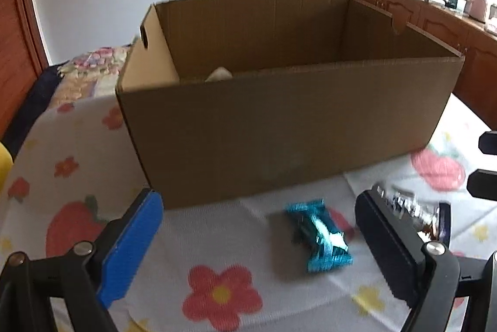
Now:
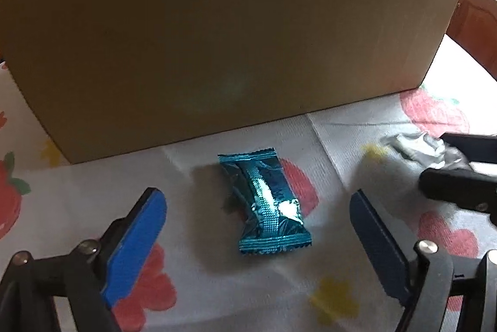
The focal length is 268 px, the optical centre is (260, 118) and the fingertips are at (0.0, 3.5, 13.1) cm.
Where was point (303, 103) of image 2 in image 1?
[341, 166]
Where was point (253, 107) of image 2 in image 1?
[309, 171]
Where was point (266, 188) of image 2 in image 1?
[323, 226]
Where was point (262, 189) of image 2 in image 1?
[320, 227]
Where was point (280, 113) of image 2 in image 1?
[324, 174]
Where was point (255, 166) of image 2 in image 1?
[313, 212]
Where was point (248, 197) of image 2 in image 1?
[312, 233]
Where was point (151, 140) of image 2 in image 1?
[228, 195]
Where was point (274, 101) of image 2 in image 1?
[323, 166]
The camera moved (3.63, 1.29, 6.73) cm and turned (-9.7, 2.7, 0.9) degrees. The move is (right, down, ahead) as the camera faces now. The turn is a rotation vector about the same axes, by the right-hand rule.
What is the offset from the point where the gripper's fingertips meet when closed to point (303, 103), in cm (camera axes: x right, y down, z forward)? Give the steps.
Match in image 1: (341, 166)
Lens distortion: too large to triangulate
Depth ≈ 18.2 cm
Right of the camera = (x - centre x) * depth / focal length = (303 - 260) * 18.2 / 268 = 2.9 cm
Down from the camera = (y - centre y) * depth / focal length = (103 - 118) * 18.2 / 268 = -1.0 cm
From the fingertips = (right, down, depth) - fingertips = (2.9, -1.0, 18.2) - (0.0, 3.5, 13.1) = (2.9, -4.5, 5.1) cm
Between the fingers? no
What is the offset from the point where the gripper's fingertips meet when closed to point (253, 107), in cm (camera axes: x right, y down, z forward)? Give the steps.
Match in image 1: (309, 171)
Lens distortion: small
Without the rotation = (309, 171) rotated by (9.7, -2.7, -0.9) degrees = (296, 124)
Shift in x = 296 - 253 = 43 px
Pixels from centre = 296 - 260 = 36 px
Depth = (focal length * move right - pixels from centre * move ahead) / shift = (268 * 3.63 - 36 * 6.73) / 43 = (972.84 - 242.28) / 43 = 730.56 / 43 = 17.0 cm
Right of the camera = (x - centre x) * depth / focal length = (253 - 260) * 17.0 / 268 = -0.4 cm
Down from the camera = (y - centre y) * depth / focal length = (107 - 118) * 17.0 / 268 = -0.7 cm
From the fingertips = (right, down, depth) - fingertips = (-0.4, -0.7, 17.0) - (0.0, 3.5, 13.1) = (-0.4, -4.2, 3.9) cm
Between the fingers? no
